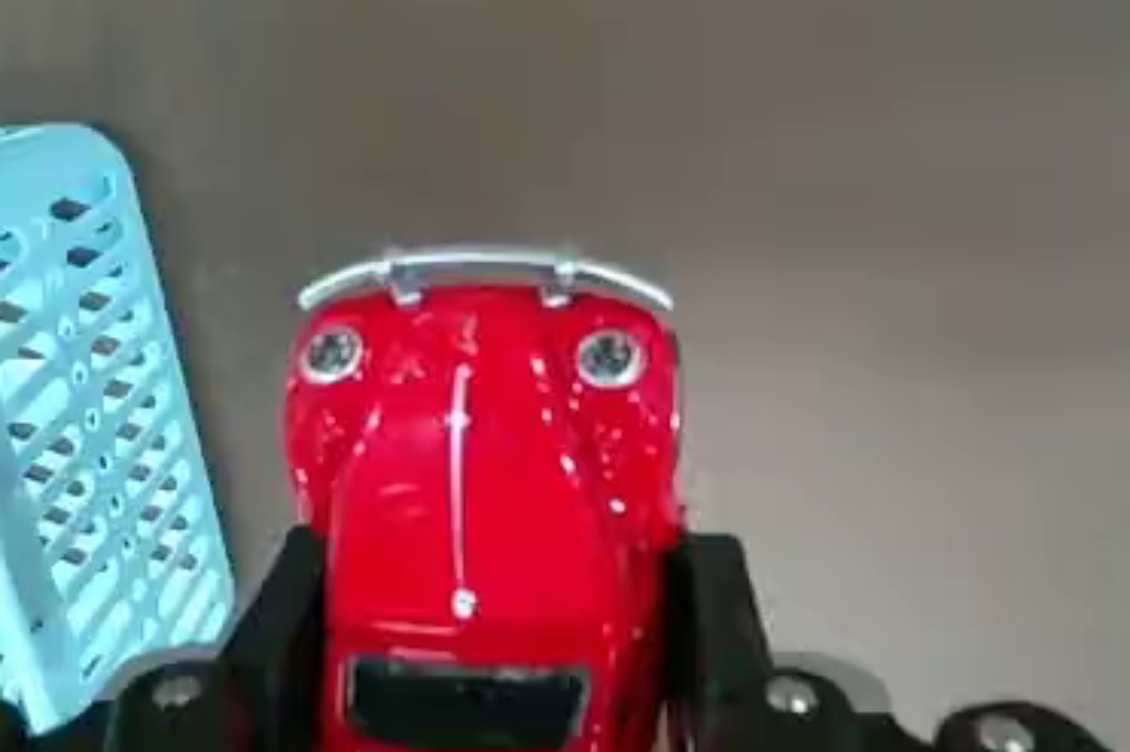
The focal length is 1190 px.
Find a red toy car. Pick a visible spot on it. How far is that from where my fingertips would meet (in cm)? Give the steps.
Where the fingertips would meet: pixel (521, 589), depth: about 15.6 cm
Red toy car: pixel (479, 418), depth: about 13.0 cm
Ahead = object depth - fingertip depth = 13.0 - 15.6 = -2.6 cm
Right of the fingertips: about -0.3 cm
Down from the fingertips: about -2.7 cm
Total distance = sqrt(ahead^2 + right^2 + down^2) = sqrt((-2.6)^2 + (-0.3)^2 + (-2.7)^2) = 3.8 cm
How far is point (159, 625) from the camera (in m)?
0.492
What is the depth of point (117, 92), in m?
0.496
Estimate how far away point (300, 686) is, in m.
0.123
